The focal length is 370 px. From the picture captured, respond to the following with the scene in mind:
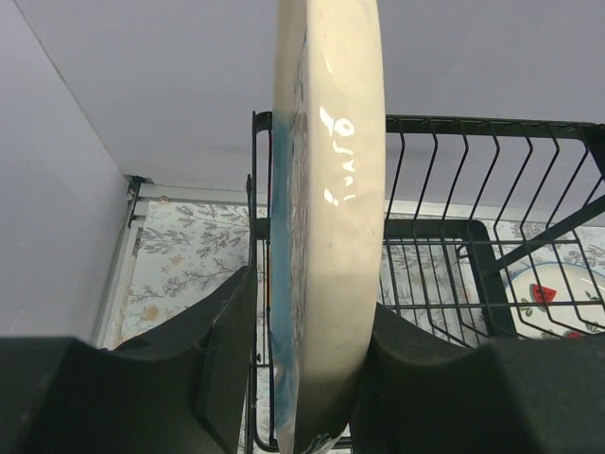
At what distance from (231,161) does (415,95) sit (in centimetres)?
23.3

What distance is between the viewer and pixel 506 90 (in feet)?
1.18

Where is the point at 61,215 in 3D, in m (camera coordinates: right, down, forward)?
(-0.233, -0.015, 0.366)

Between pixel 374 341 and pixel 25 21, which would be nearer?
pixel 374 341

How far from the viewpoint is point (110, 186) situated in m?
0.47

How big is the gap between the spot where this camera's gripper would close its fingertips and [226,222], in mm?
357

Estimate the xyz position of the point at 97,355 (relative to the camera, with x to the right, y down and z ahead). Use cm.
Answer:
(-2.1, 1.4, 4.0)

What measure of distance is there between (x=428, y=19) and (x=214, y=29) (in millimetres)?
177

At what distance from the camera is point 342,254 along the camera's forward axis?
2.88 inches

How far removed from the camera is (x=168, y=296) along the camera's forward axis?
447 millimetres

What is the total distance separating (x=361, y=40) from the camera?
0.08 metres

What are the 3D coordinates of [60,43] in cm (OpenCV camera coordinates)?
(-20.9, -16.6, 32.5)

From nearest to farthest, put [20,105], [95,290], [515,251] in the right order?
[20,105], [515,251], [95,290]

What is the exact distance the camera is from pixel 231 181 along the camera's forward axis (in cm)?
51.4

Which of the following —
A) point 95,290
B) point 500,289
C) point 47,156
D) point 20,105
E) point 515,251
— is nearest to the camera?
point 20,105

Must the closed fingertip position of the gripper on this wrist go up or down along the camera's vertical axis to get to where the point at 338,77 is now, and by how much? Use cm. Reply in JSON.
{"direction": "up", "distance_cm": 4.9}

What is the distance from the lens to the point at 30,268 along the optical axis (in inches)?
12.74

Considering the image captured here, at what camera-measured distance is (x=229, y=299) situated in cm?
10.6

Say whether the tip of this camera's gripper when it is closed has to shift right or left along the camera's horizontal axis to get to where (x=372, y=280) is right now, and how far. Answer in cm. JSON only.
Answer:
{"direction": "right", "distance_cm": 1.7}

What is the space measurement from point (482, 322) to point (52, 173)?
49.6 cm

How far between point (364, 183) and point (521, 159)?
45.5cm

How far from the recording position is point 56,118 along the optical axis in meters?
0.35

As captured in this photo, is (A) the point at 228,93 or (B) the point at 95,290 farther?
(B) the point at 95,290

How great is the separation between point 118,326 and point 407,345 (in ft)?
1.44

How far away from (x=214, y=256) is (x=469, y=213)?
0.36 metres

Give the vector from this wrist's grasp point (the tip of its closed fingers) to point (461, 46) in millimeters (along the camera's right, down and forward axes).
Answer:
(146, -177, 170)

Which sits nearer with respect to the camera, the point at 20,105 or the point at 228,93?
the point at 20,105
